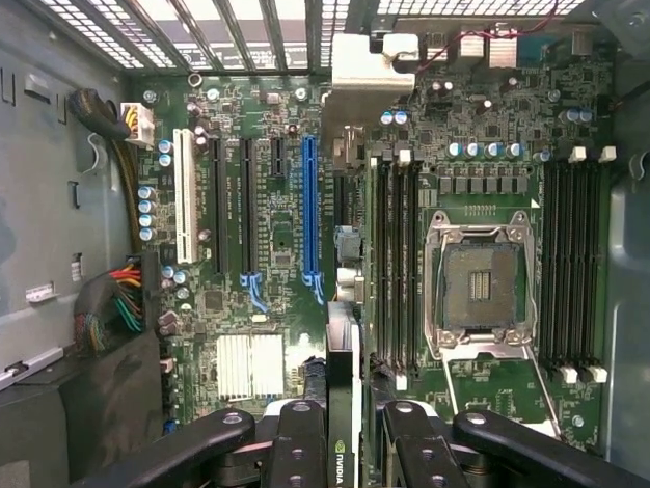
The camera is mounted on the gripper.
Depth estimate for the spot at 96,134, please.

228 millimeters

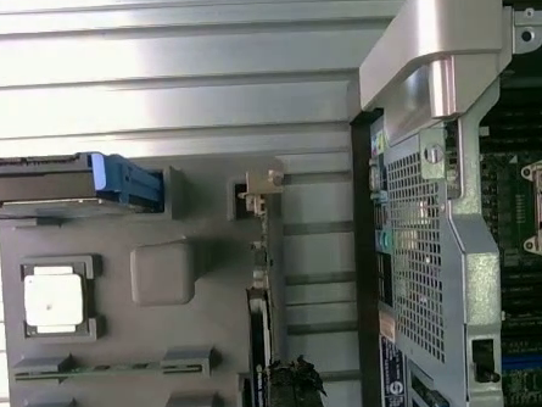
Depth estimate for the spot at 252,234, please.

372 millimeters

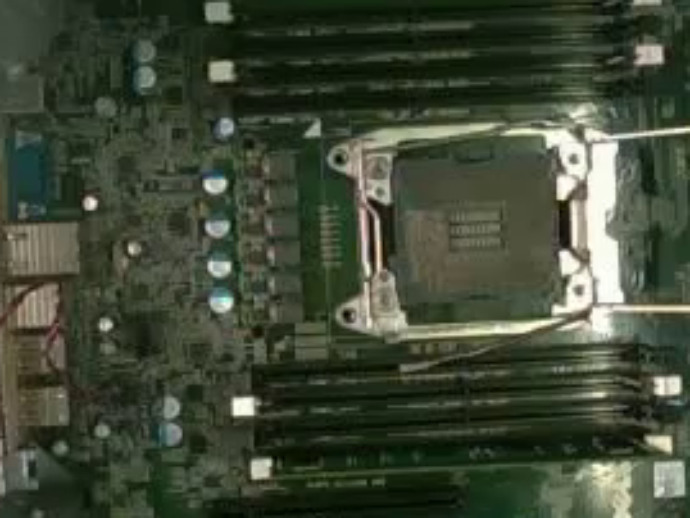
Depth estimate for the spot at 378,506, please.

363 millimeters

